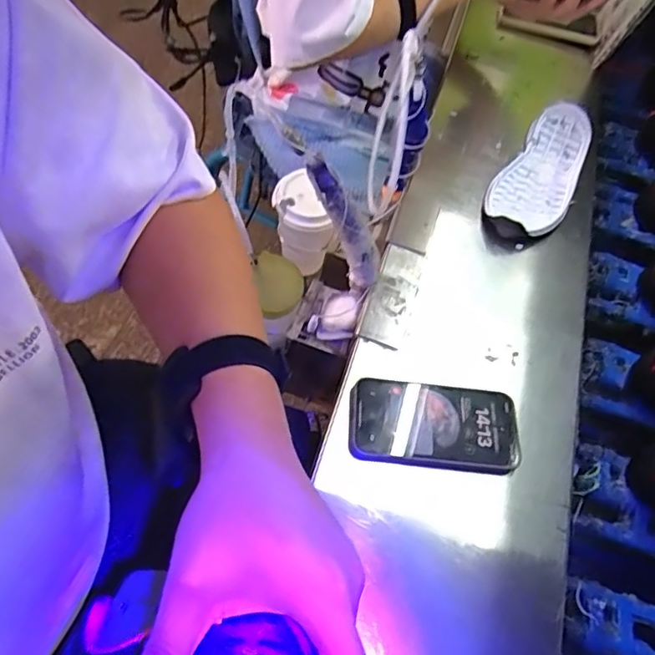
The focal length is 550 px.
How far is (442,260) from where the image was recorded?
66.4cm

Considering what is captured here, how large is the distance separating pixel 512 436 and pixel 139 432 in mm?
401

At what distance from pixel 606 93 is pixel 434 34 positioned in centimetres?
33.8

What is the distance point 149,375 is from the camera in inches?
25.50

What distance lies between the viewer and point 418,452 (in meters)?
0.520

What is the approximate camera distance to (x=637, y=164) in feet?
2.912

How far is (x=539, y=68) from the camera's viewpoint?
1.042 m

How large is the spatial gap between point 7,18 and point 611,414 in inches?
26.32

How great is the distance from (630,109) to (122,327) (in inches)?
47.31

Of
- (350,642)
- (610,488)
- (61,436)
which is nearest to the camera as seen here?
(350,642)

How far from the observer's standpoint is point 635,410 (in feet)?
2.102

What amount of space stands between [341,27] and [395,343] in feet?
1.154

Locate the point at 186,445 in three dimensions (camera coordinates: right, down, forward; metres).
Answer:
(-0.089, 0.075, 0.351)

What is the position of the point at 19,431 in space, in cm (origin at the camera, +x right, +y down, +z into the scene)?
(-17.9, 6.1, 32.3)

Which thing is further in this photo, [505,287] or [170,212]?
[505,287]

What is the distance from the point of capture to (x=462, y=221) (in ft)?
2.288

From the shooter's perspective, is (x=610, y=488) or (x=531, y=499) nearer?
(x=531, y=499)

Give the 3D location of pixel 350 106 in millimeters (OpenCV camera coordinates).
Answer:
(34, -330, 828)

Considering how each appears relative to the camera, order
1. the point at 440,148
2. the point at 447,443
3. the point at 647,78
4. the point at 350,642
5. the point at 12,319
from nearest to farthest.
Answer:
the point at 350,642 → the point at 12,319 → the point at 447,443 → the point at 440,148 → the point at 647,78

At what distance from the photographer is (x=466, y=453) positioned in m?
0.528

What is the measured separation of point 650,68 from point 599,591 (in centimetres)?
82.7

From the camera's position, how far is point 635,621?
20.64 inches

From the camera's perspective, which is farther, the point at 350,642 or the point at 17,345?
the point at 17,345
